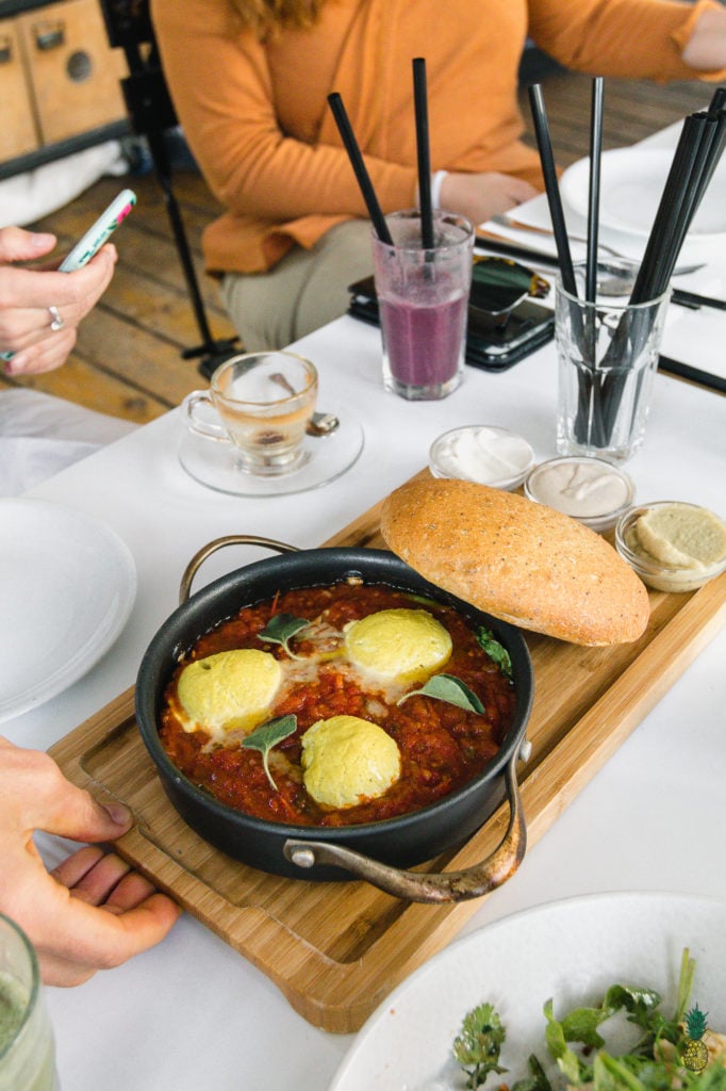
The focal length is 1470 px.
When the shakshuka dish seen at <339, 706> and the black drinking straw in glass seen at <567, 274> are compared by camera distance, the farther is the black drinking straw in glass.
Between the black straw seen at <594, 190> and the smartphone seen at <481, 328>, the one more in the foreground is the black straw.
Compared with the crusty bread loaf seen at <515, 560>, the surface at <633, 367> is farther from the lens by 14.1 cm.
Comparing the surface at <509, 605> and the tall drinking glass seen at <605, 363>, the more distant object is the tall drinking glass seen at <605, 363>.
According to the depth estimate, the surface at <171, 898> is 63.2 cm from the camera.
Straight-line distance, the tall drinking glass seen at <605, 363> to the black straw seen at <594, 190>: 9.4 cm.
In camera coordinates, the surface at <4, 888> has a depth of 57.4 cm.
